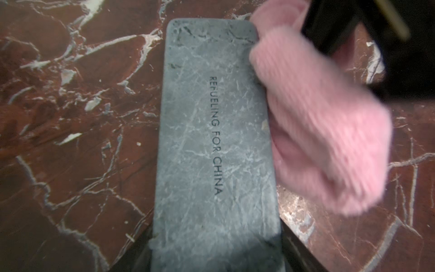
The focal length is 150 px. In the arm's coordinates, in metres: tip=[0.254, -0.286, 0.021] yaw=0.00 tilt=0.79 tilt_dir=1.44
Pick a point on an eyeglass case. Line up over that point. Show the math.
Eyeglass case: at (216, 141)
Where the gripper would land: (217, 221)
Gap right in the picture: about -0.003 m
Gap up in the picture: about 0.042 m
Picture right, in the arm's axes = (cos(yaw), sin(yaw)) = (cos(0.00), sin(0.00)) = (1.000, 0.000)
Picture up, in the arm's axes = (-sin(yaw), cos(yaw)) = (0.000, 1.000)
Move = gap right * picture right + gap up * picture up = -0.003 * (1.000, 0.000) + 0.042 * (0.000, 1.000) = (-0.003, 0.042) m
Target = tip + move = (0.254, -0.286) + (-0.003, 0.042) = (0.251, -0.244) m
Length of the move = sqrt((-0.003)^2 + 0.042^2) = 0.042 m
Lined up already (within 0.02 m)? 0.042 >= 0.02, so no
